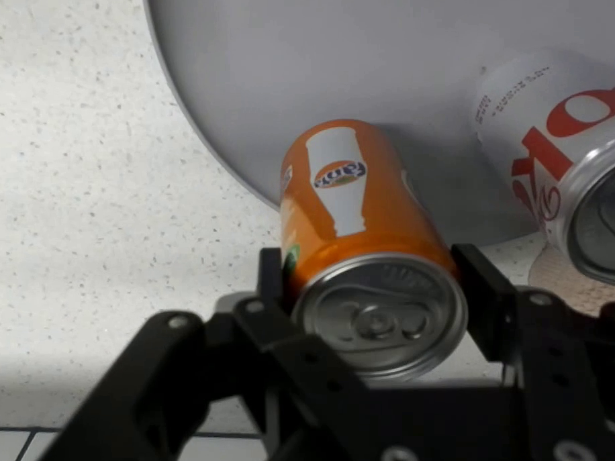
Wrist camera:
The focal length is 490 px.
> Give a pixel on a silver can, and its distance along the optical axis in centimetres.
569,139, 16 cm
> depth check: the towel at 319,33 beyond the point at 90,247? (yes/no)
Towel not found
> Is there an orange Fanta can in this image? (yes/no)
Yes
